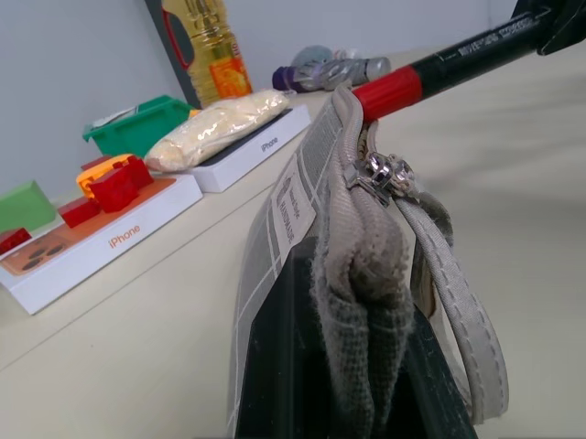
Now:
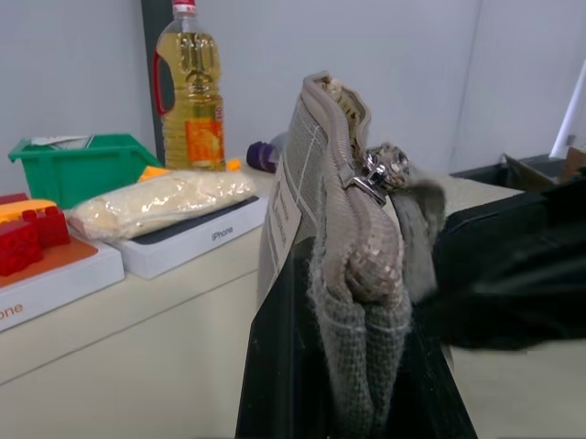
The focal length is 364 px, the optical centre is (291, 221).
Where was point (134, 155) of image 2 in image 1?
[176, 108]
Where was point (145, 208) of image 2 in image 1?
[200, 137]
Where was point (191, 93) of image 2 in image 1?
[206, 38]
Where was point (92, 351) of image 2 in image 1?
[198, 239]
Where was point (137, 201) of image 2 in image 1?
[193, 132]
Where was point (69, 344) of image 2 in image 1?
[180, 240]
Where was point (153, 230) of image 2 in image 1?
[212, 154]
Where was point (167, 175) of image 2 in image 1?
[209, 107]
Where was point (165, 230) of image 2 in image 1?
[222, 152]
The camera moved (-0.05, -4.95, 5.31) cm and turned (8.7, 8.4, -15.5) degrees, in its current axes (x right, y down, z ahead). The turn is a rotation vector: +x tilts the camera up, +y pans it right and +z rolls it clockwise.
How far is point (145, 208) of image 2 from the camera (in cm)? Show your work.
Match in image 1: (200, 137)
Lens distortion: small
With the camera's turn undone = (200, 137) rotated by (-8.7, -8.4, 15.5) degrees = (164, 162)
Parallax in y = 162 - 208 = -46 px
Pixels from centre = 162 - 221 = -59 px
Depth = (focal length * move down - pixels from centre * move ahead) / parallax = (364 * (-4.95) - (-59) * 5.31) / (-46) = (-1801.8 - (-313.29)) / (-46) = -1488.51 / (-46) = 32.4 cm
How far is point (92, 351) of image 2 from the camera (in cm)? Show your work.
Match in image 1: (198, 239)
Lens distortion: small
With the camera's turn undone = (198, 239) rotated by (-8.7, -8.4, 15.5) degrees = (128, 262)
Parallax in y = 262 - 351 = -89 px
Pixels from centre = 262 - 221 = 41 px
Depth = (focal length * move down - pixels from centre * move ahead) / parallax = (364 * (-4.95) - 41 * 5.31) / (-89) = (-1801.8 - 217.71) / (-89) = -2019.51 / (-89) = 22.7 cm
